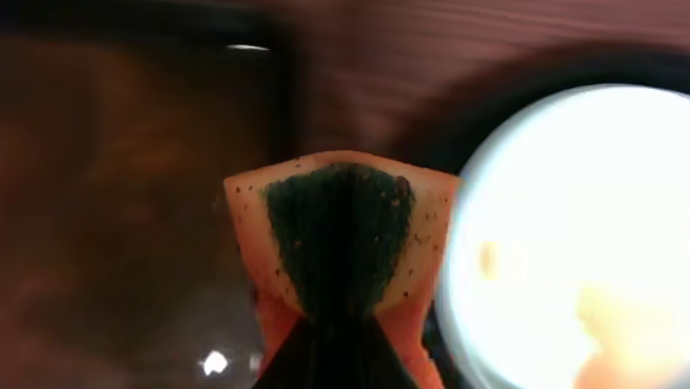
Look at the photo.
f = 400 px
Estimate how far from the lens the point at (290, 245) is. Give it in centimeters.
Close to 8.6 centimeters.
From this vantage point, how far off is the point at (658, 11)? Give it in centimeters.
Depth: 23.1 centimeters.
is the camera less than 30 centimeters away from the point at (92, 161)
Yes
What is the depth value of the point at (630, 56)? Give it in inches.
9.0 inches or so.
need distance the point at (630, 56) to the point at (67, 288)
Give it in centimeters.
I get 32.9 centimeters.
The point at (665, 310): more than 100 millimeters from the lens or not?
Yes
